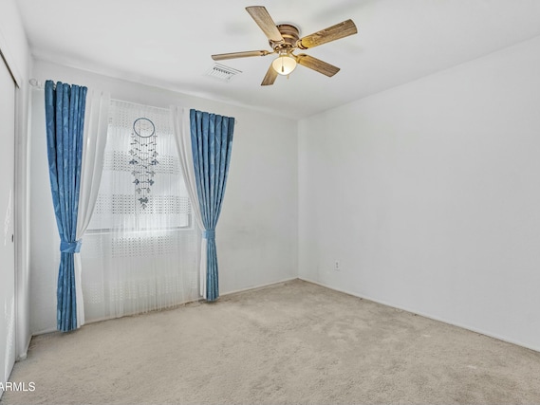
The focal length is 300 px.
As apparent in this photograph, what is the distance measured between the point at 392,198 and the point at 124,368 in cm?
298

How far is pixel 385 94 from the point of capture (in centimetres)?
348

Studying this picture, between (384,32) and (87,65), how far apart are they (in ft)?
8.66

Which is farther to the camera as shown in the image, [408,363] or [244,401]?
[408,363]

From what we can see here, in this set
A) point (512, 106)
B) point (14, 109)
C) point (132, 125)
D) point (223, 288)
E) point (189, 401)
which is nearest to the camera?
point (189, 401)

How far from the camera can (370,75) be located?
3.09 metres

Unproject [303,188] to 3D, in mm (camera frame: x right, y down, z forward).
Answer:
(499, -214, 4572)

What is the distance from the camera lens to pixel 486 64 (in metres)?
2.68

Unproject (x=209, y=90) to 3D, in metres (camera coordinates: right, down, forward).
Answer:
(-0.70, -1.29, 3.51)

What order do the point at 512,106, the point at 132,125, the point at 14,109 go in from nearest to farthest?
the point at 14,109 < the point at 512,106 < the point at 132,125

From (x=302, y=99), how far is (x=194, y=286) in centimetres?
260

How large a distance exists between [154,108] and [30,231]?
1617mm

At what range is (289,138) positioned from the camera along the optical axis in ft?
15.0

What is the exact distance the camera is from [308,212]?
4482mm

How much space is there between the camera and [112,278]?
301cm

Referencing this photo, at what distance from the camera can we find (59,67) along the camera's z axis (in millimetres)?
2814

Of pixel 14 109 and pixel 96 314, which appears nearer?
pixel 14 109

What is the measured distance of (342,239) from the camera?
3.99 m

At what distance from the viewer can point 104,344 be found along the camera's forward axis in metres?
2.48

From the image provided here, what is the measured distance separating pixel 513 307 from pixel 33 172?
4251 millimetres

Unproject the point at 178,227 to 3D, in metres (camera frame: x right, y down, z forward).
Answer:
(-1.02, 0.28, 3.42)

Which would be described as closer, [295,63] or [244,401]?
[244,401]

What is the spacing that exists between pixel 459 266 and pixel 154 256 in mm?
3044
